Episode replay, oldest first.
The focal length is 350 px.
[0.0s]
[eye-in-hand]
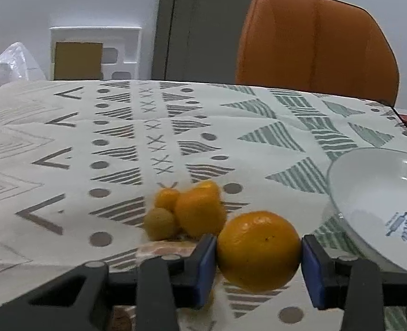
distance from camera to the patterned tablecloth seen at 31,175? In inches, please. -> Approx. 12.3 inches
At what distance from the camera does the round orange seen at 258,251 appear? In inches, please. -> Approx. 5.3 inches
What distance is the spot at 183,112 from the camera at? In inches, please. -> Approx. 17.8 inches
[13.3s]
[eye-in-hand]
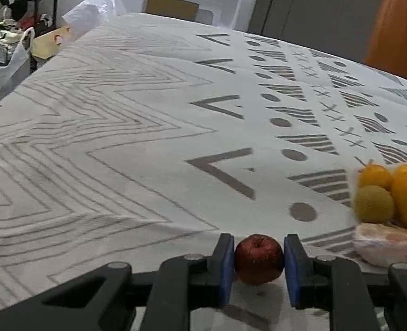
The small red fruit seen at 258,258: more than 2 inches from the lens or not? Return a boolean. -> True
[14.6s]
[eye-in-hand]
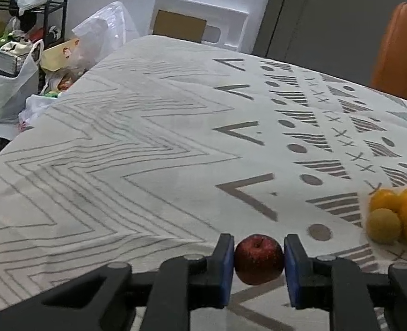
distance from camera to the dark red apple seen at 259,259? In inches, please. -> Approx. 5.2 inches
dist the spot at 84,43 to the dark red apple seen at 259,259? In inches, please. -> Approx. 62.4 inches
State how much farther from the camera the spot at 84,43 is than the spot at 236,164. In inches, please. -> Approx. 47.8 inches
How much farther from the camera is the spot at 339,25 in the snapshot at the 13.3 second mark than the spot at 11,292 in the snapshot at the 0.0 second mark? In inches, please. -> 51.9 inches
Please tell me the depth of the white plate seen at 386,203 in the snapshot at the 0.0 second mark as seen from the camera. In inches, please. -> Approx. 13.0 inches
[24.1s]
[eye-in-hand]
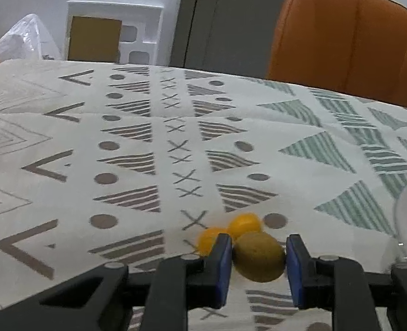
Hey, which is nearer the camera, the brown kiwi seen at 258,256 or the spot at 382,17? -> The brown kiwi seen at 258,256
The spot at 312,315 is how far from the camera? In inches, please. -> Approx. 7.7 inches
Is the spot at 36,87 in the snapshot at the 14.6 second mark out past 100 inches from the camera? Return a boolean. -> False
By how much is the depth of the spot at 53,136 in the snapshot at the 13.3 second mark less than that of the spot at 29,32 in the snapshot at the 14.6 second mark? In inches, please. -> 52.0 inches
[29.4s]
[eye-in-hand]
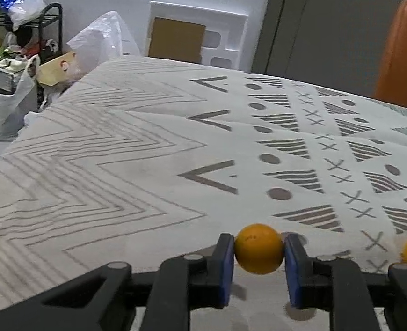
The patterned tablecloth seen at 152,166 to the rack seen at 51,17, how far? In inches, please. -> Approx. 63.1 inches
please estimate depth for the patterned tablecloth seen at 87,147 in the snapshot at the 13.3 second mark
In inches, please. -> Approx. 8.5 inches
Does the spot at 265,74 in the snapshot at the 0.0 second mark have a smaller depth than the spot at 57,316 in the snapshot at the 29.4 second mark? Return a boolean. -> False
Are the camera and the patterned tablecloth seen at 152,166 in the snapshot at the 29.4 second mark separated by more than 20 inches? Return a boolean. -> False
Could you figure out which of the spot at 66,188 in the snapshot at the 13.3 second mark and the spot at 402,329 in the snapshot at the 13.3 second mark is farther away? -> The spot at 66,188 in the snapshot at the 13.3 second mark
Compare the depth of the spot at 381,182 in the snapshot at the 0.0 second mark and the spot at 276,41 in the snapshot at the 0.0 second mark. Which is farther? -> The spot at 276,41 in the snapshot at the 0.0 second mark
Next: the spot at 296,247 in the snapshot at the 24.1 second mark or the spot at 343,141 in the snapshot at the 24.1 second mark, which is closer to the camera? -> The spot at 296,247 in the snapshot at the 24.1 second mark
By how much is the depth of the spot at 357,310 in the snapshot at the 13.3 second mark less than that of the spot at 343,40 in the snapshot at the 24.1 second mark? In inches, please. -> 24.9 inches
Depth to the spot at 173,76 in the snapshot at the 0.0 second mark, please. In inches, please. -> Approx. 69.3 inches
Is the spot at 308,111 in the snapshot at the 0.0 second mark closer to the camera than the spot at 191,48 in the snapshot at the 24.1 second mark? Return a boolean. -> True
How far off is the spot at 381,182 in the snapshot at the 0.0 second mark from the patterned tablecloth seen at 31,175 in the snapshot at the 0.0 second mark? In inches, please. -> Approx. 14.4 inches
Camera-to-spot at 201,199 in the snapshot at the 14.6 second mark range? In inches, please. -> Approx. 9.0 inches
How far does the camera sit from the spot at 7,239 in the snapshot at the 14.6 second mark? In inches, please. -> Approx. 6.9 inches
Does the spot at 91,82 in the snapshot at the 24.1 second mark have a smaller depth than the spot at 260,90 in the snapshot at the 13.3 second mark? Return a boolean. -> False
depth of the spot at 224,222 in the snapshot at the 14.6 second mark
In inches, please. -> Approx. 8.6 inches
